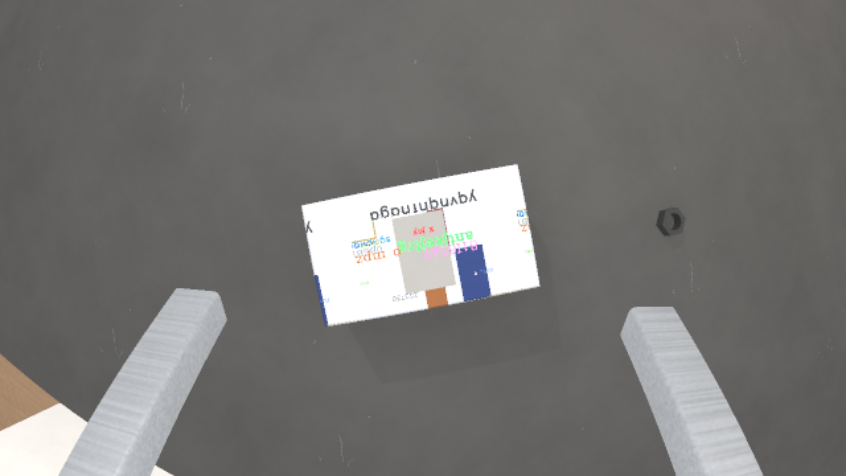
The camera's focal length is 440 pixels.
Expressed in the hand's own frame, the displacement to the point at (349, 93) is 0.048 m to the left, 0.013 m up and 0.179 m forward.
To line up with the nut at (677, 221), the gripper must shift right.
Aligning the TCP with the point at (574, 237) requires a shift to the right.
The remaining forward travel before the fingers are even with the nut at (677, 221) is 0.143 m.
